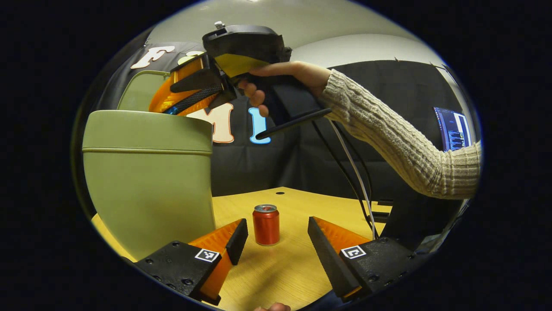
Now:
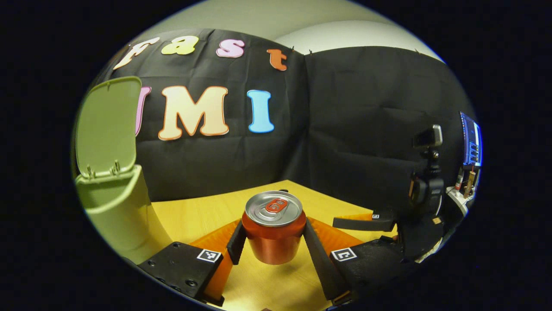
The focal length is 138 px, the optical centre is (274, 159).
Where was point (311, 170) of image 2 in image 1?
[303, 178]
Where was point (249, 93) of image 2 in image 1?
[250, 110]
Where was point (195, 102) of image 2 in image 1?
[207, 113]
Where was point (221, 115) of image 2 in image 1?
[228, 126]
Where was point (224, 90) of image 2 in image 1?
[230, 106]
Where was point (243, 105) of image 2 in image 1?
[245, 120]
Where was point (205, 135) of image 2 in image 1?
[215, 142]
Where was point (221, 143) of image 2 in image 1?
[227, 150]
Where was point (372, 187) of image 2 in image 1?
[360, 189]
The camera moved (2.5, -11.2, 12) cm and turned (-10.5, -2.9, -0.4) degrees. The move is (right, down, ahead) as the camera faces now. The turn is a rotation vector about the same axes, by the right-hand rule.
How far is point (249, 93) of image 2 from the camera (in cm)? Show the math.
In image 1: (250, 110)
Lens distortion: too large to triangulate
Depth by eye ≈ 67.3 cm
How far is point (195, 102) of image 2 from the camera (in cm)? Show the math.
In image 1: (207, 113)
Lens distortion: too large to triangulate
Depth by eye ≈ 51.4 cm
